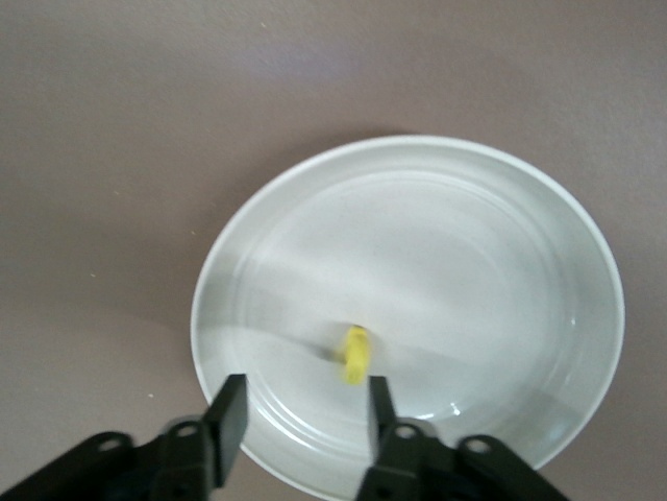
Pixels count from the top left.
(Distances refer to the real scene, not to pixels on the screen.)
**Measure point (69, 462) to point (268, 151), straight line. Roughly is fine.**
~135 millimetres

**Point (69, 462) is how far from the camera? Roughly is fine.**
~102 millimetres

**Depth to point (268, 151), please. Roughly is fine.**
~185 millimetres

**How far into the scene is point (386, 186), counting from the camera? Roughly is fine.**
~179 millimetres

